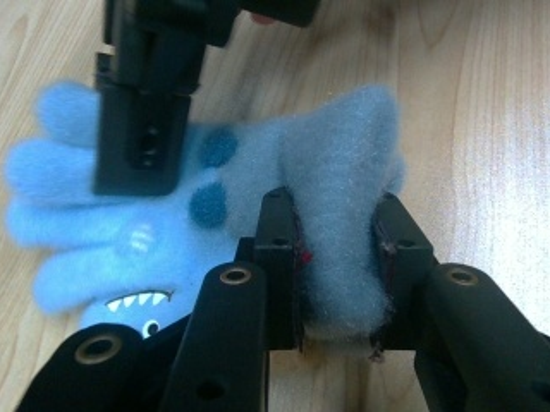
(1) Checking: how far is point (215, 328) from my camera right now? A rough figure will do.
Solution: 58mm
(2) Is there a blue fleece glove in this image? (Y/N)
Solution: Y
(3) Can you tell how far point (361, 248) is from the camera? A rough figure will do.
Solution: 83mm
